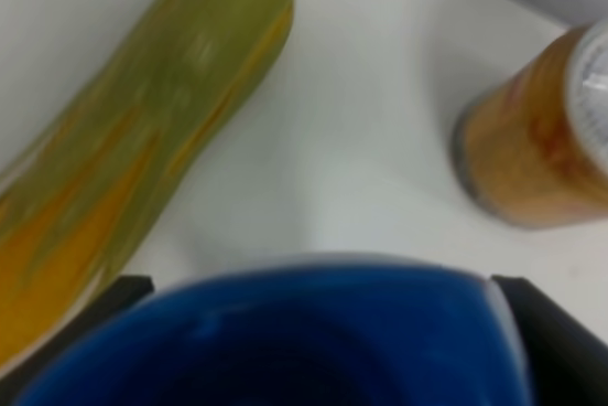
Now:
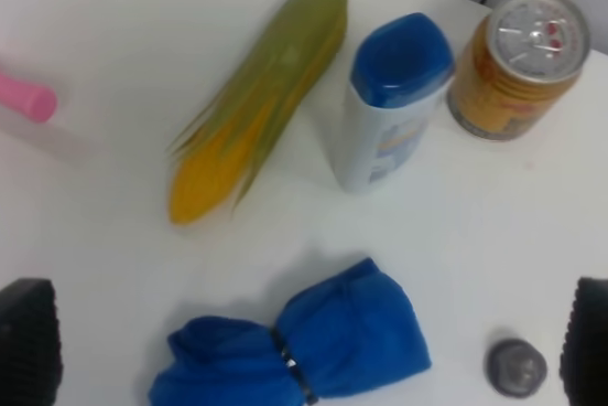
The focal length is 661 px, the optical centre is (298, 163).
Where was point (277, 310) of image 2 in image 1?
out of view
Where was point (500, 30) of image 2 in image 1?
[586, 84]
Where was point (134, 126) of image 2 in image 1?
out of view
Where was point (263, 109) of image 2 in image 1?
[128, 177]
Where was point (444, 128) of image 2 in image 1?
[440, 209]
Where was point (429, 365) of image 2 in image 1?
out of view
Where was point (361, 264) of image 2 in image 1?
out of view
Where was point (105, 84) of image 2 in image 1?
out of view
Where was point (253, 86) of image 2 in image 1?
[112, 131]
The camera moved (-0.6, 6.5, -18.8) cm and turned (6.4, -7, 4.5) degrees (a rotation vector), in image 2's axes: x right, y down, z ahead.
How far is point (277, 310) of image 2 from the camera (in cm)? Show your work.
In image 1: out of view, so can't triangulate
Depth ≈ 40.4 cm
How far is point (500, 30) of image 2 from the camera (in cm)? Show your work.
In image 1: (586, 84)
Lens distortion: small
With the camera's turn undone = (586, 84) rotated by (-6.4, 7, -4.5) degrees = (680, 129)
Parallax in x = 680 - 500 = 180 px
Pixels from centre = 680 - 298 = 382 px
Depth = (focal length × move right - pixels from centre × move ahead) / parallax = (661 × (-0.6) - 382 × (-18.8)) / 180 = (-396.6 - (-7181.6)) / 180 = 6785 / 180 = 37.7 cm
